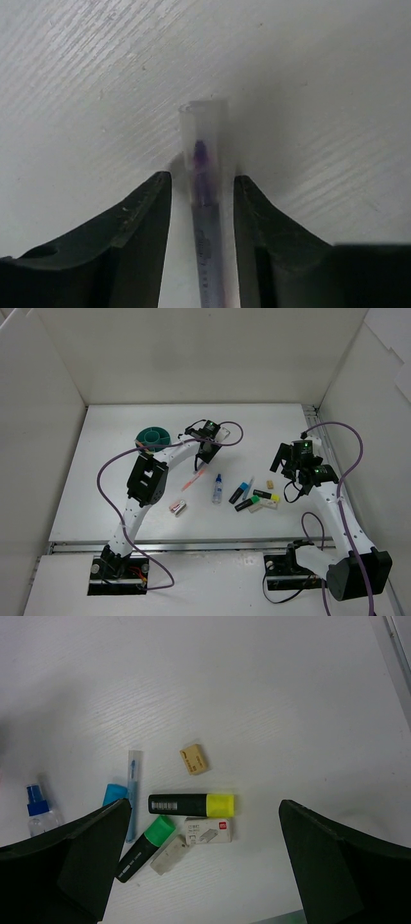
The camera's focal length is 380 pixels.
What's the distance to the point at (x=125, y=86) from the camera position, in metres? 0.139 m
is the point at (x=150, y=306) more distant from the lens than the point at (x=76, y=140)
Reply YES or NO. NO
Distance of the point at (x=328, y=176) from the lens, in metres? 0.143 m
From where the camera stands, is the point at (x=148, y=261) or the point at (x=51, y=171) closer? the point at (x=148, y=261)
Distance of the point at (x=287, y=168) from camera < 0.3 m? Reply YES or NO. YES
